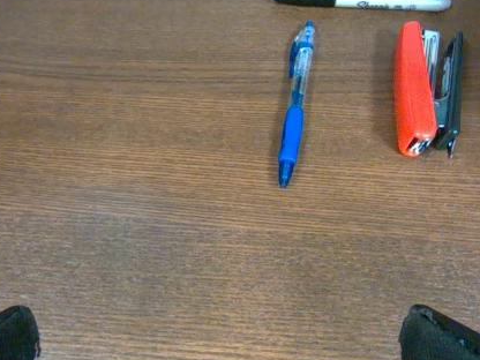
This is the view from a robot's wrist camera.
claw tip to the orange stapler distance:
193 millimetres
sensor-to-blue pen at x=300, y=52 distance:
268 millimetres
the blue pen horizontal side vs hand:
right
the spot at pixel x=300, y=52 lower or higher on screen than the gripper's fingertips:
higher
